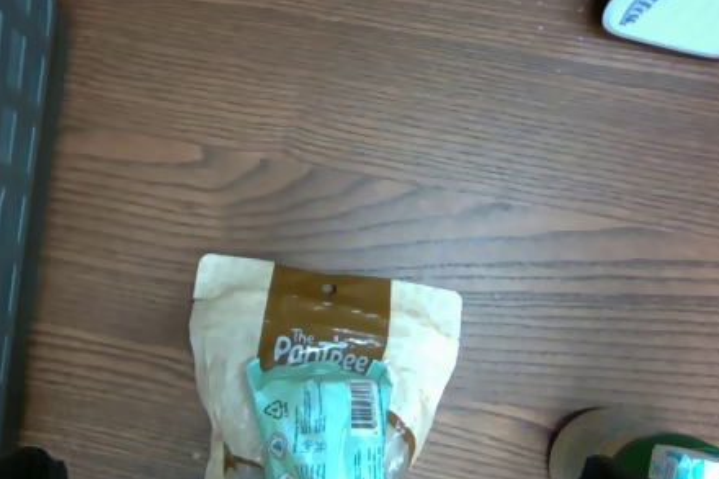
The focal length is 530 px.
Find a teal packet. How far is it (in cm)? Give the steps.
Location: (321, 404)
Edge pixels: (265, 474), (384, 470)
Apparent size = √((384 − 265)² + (474 − 470)²) = 119 px
Actual size ≈ 6.0 cm
Depth = focal length × actual size / apparent size = 530 × 6.0 / 119 = 26.7 cm
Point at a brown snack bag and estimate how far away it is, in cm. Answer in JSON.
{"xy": [281, 314], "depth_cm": 29.2}
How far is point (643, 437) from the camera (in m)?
0.247
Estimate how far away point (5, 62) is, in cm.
23.4
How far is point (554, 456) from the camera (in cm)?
30.4
